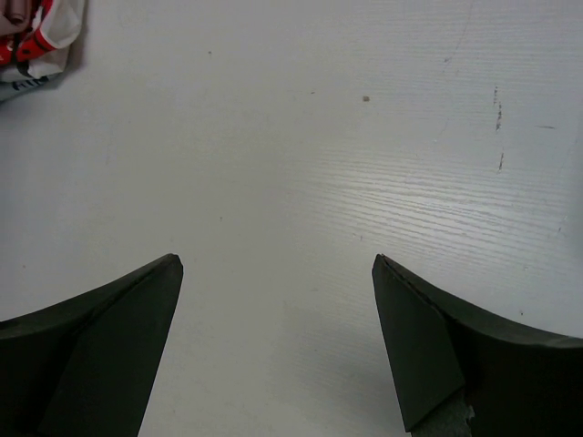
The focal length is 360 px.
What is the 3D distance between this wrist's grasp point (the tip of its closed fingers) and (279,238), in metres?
0.196

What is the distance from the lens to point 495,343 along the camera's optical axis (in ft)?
0.206

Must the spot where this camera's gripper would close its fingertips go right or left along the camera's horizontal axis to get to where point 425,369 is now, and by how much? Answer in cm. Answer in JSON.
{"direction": "right", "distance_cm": 4.2}

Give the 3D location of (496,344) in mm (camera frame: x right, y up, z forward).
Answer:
(36, -21, 63)

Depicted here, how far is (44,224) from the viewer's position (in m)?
0.511

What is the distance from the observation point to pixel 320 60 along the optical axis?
1.164 ft

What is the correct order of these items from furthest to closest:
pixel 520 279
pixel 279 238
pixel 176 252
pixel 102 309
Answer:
pixel 176 252 → pixel 279 238 → pixel 520 279 → pixel 102 309

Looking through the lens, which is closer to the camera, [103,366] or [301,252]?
[103,366]

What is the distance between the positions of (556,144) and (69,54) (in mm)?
643

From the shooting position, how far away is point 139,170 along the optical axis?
0.441 metres

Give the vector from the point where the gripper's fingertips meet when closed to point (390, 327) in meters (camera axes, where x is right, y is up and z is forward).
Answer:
(0.041, -0.020, -0.023)

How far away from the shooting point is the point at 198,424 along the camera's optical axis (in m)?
0.354

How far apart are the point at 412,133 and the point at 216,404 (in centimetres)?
31.5

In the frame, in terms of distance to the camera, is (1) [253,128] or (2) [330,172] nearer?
(2) [330,172]

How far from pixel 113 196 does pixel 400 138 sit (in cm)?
35.8

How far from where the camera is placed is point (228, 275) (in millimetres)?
364

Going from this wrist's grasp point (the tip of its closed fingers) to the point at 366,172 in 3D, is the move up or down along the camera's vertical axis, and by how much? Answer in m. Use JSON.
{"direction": "up", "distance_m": 0.062}

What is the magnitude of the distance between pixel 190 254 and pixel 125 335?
295 mm

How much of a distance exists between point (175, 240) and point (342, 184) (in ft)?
0.657

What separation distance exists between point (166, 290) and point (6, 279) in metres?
0.557

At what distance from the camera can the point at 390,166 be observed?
309 mm

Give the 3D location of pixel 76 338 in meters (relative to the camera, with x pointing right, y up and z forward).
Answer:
(-0.047, -0.025, 0.077)

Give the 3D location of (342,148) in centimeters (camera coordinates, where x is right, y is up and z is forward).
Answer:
(4.7, 7.0, 33.1)

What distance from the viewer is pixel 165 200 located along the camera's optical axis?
0.416 meters

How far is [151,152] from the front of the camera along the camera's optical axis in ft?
1.436

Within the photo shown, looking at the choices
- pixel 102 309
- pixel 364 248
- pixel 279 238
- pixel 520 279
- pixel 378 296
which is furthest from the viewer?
pixel 279 238

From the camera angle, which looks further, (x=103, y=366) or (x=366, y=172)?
(x=366, y=172)
